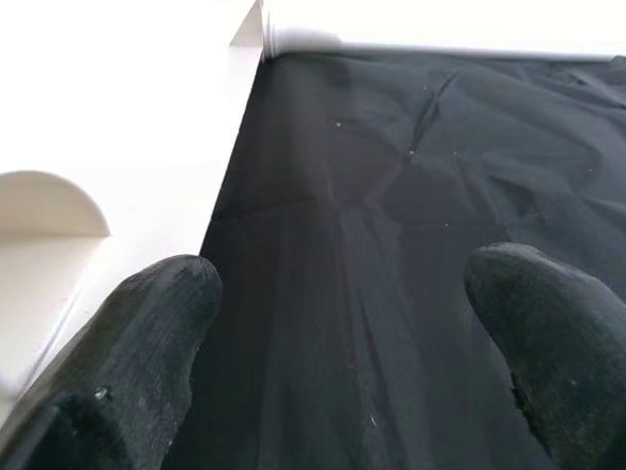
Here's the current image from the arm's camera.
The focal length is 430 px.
What's the as-the-crow-flies distance from the surface at <512, 301> to the surface at <165, 324>? Answer in m.
Answer:
roughly 0.065 m
i need the depth for the surface at <598, 300>
Answer in m.
Answer:
roughly 0.070 m
Depth estimate for the surface at <152, 418>, please. Answer in m.
Answer:
roughly 0.069 m
Estimate the distance between the camera and the surface at <165, 324>. Answer in m.
Answer:
roughly 0.074 m
Out of the surface at <611, 340> and the surface at <512, 301>, which one is the farther away?
Answer:
the surface at <512, 301>
